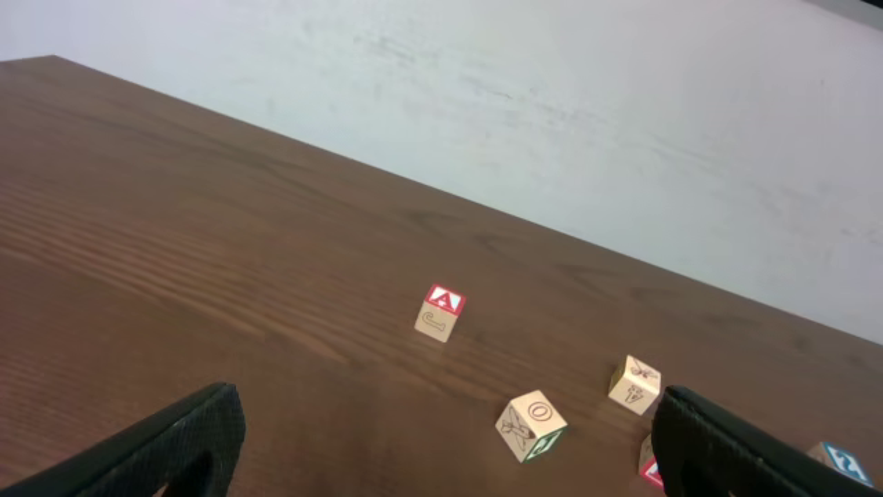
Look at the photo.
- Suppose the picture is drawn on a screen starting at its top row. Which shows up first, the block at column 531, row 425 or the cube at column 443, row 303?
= the cube
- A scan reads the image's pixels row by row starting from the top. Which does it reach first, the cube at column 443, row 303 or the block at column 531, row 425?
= the cube
